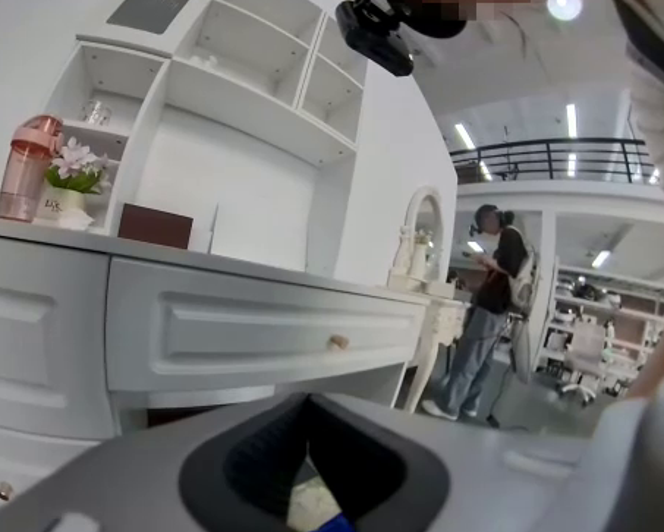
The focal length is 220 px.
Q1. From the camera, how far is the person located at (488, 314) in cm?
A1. 119.9

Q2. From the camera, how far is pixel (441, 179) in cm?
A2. 192.5

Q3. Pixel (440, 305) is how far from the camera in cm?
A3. 105.8

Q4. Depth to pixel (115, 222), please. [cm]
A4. 38.8

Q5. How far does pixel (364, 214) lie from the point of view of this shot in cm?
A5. 122.6

